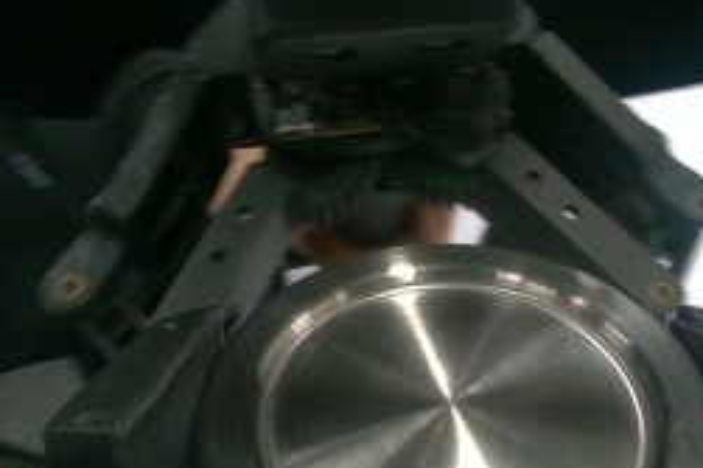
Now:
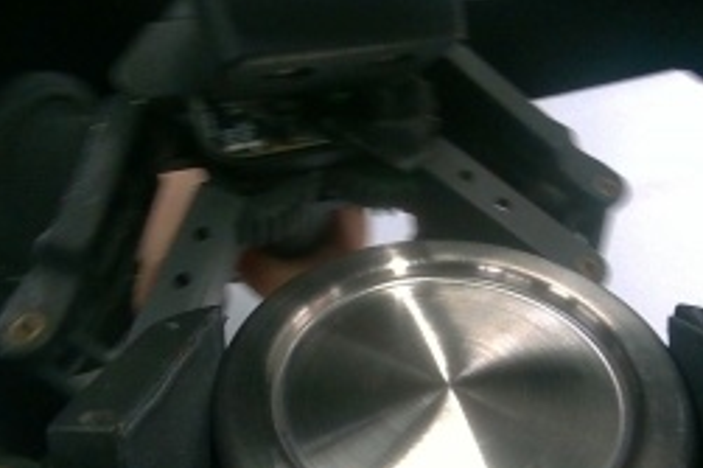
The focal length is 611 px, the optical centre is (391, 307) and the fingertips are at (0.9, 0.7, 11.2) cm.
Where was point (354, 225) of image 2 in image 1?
[433, 217]
